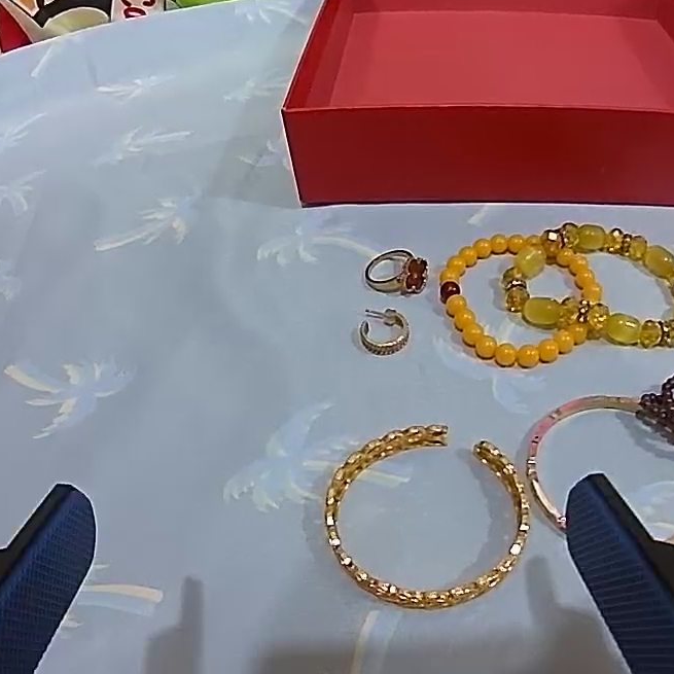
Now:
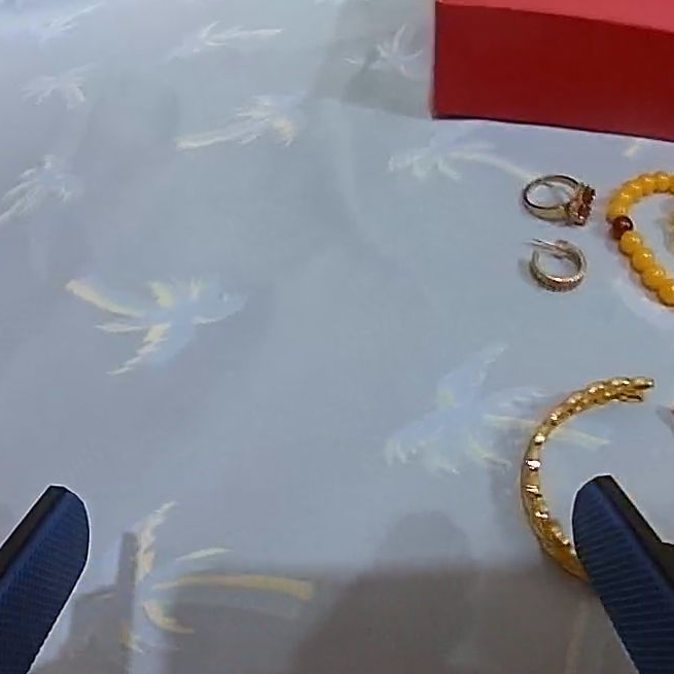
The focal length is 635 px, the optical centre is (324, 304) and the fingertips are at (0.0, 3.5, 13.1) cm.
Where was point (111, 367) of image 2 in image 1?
[34, 433]
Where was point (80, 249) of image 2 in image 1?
[17, 338]
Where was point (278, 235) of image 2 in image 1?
[163, 321]
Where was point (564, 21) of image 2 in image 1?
[403, 112]
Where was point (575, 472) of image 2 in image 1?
[377, 506]
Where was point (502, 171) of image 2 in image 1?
[352, 251]
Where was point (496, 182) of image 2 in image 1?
[345, 261]
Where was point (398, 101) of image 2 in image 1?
[277, 193]
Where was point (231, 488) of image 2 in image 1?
[112, 521]
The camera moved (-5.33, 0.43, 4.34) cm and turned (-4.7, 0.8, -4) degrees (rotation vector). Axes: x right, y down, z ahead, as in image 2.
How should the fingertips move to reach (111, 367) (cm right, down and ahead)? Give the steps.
Same point in image 1: (34, 433)
Lens distortion: too large to triangulate
Depth ~ 17.7 cm
Right of the camera ~ -6.2 cm
Down from the camera ~ 1.8 cm
Offset = (right, down, depth) - fingertips = (-6.2, 1.8, 17.7) - (0.0, 3.5, 13.1) = (-6.2, -1.7, 4.6) cm
Is that point where the fingertips would close? no
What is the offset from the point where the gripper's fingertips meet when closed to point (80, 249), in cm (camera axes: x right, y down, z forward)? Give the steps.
Same point in image 1: (17, 338)
Lens distortion: too large to triangulate
Depth ~ 21.0 cm
Right of the camera ~ -8.5 cm
Down from the camera ~ -1.9 cm
Offset = (right, down, depth) - fingertips = (-8.5, -1.9, 21.0) - (0.0, 3.5, 13.1) = (-8.5, -5.4, 7.9) cm
Is that point where the fingertips would close? no
